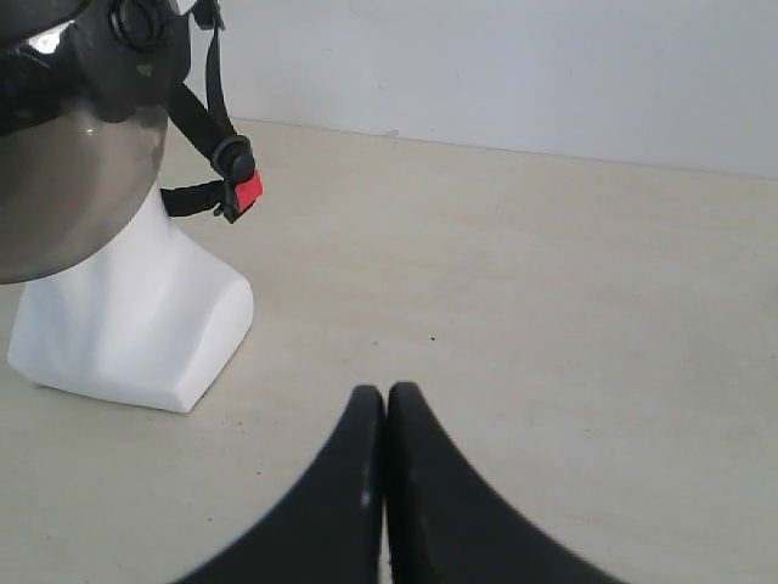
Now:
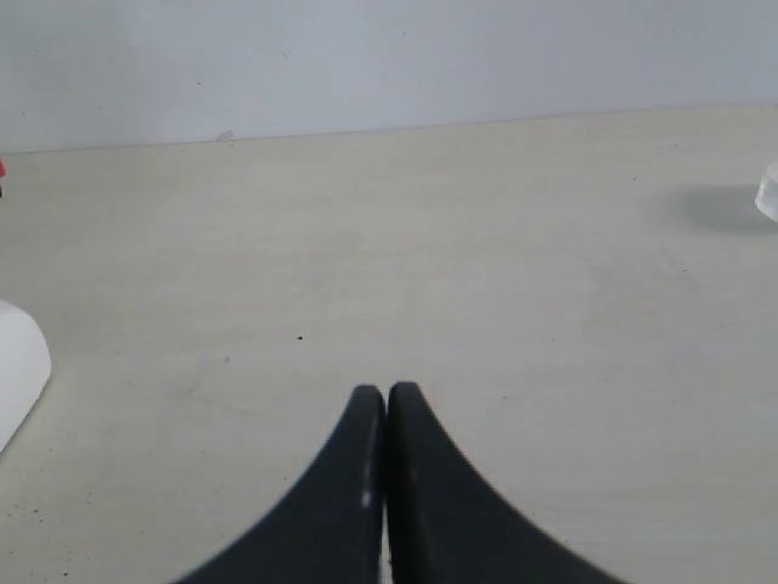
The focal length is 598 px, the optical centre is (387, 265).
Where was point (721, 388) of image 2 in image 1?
[769, 469]
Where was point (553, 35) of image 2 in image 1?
[713, 100]
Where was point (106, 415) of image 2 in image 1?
[287, 365]
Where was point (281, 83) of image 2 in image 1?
[451, 98]
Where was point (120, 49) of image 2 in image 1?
[325, 49]
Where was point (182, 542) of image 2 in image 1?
hidden
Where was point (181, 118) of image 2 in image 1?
[360, 112]
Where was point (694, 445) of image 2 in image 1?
[730, 509]
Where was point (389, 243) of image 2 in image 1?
[517, 271]
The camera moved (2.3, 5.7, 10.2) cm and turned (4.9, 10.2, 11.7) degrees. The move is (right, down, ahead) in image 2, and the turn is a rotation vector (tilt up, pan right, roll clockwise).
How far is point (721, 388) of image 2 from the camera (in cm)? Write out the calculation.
Same point in image 1: (769, 469)
Lens distortion: small
With the camera's turn undone = (769, 469) rotated by (-4.9, -10.2, -11.7) degrees = (676, 438)
Shift in y = 438 - 388 = 50 px
Pixels from centre = 438 - 265 = 173 px
Depth = (focal length * move down - pixels from centre * move ahead) / shift = (598 * 5.7 - 173 * 10.2) / 50 = (3408.6 - 1764.6) / 50 = 1644 / 50 = 32.9 cm
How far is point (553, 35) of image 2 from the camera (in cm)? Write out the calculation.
Same point in image 1: (713, 100)
Lens distortion: small
With the camera's turn undone = (713, 100) rotated by (-4.9, -10.2, -11.7) degrees = (551, 117)
Shift in y = 117 - 35 = 82 px
Pixels from centre = 117 - 265 = -148 px
Depth = (focal length * move down - pixels from centre * move ahead) / shift = (598 * 5.7 - (-148) * 10.2) / 82 = (3408.6 - (-1509.6)) / 82 = 4918.2 / 82 = 60.0 cm
